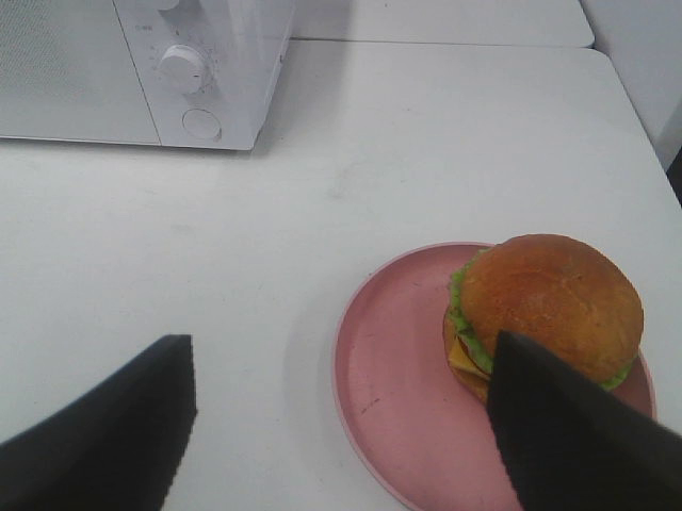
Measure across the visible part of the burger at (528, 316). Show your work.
Actual span ≈ 12.0 cm
Endpoints: (443, 325), (641, 305)
Apparent span = √((641 - 443)² + (325 - 305)²) = 199 px
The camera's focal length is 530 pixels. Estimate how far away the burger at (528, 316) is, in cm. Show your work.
Depth = focal length · actual span / apparent span = 530 · 12.0 / 199 = 32.0 cm
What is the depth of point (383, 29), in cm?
72.4
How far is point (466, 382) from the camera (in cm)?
35.9
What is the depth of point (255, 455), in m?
0.352
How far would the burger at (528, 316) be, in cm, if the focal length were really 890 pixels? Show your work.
Depth = focal length · actual span / apparent span = 890 · 12.0 / 199 = 53.7 cm
